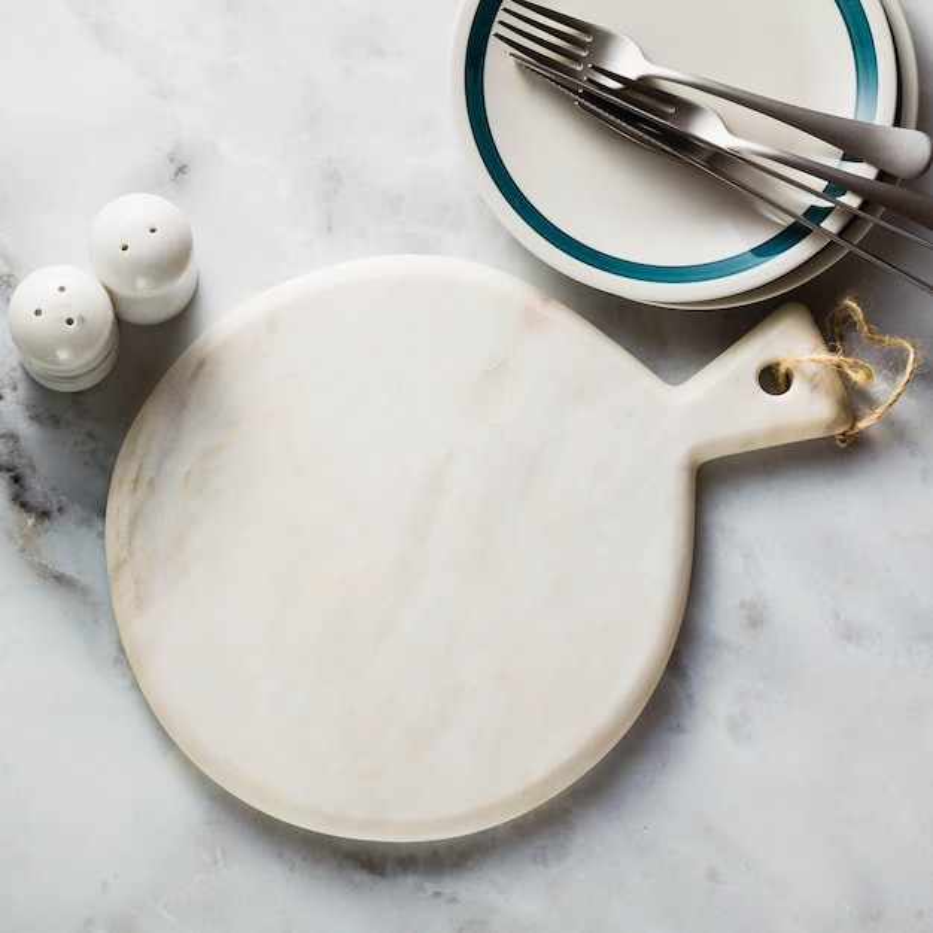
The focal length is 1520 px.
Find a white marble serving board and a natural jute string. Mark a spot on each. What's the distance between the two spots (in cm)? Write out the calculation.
White marble serving board: pixel (422, 537), depth ~ 67.5 cm
Natural jute string: pixel (856, 365), depth ~ 68.6 cm
Difference across the image ~ 21.0 cm
Depth difference = 68.6 - 67.5 = 1.1 cm
Total distance = sqrt(difference across the image**2 + depth difference**2) = sqrt(21.0**2 + 1.1**2) = 21.0 cm
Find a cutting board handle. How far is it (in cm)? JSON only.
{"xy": [751, 404], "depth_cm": 67.5}
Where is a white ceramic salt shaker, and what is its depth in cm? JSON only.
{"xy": [143, 257], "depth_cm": 61.7}
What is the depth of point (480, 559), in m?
0.68
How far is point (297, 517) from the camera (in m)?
0.67
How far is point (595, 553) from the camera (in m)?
0.68
